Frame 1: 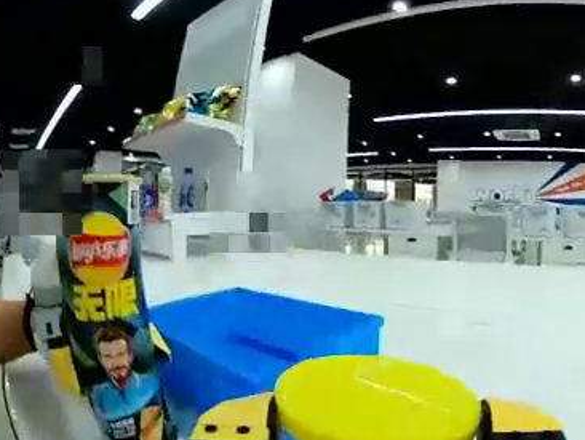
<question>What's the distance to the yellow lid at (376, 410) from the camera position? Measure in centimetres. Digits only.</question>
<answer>8.7</answer>
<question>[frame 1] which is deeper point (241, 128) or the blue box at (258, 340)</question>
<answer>point (241, 128)</answer>
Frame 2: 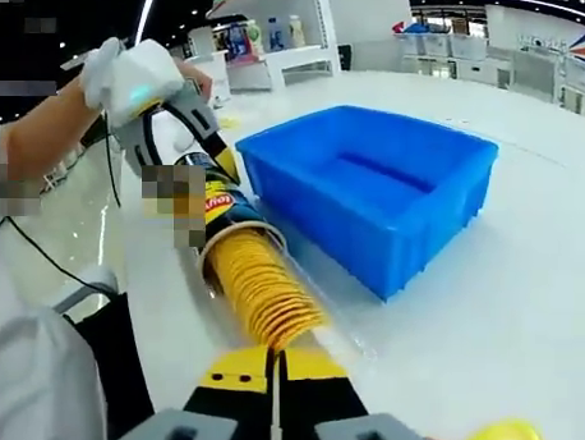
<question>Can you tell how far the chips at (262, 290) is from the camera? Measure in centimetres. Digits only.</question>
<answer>13.8</answer>
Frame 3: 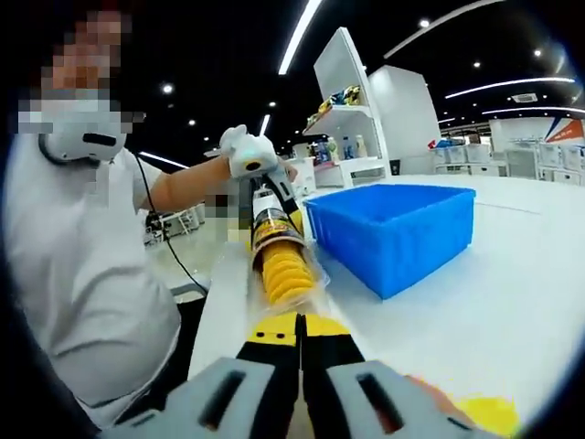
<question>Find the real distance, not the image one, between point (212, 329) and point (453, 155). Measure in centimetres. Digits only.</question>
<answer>285.8</answer>
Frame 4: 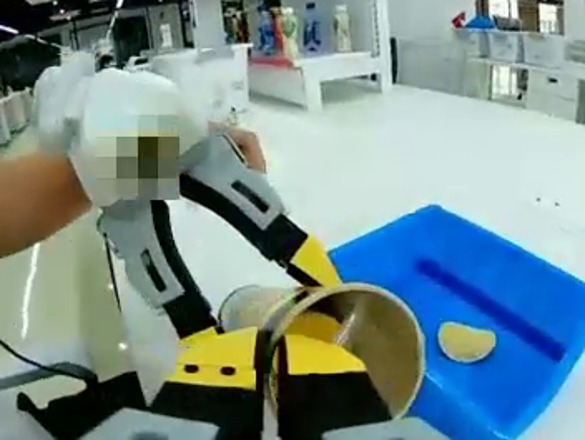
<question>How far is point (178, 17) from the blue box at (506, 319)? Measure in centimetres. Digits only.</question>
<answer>670.4</answer>
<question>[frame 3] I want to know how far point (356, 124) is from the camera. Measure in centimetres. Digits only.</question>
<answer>128.1</answer>
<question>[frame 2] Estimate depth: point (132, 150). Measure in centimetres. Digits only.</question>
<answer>23.8</answer>
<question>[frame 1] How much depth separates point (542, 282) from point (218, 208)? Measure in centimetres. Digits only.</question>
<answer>79.7</answer>
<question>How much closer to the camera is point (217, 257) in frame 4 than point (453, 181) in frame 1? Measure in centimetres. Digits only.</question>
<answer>479.7</answer>
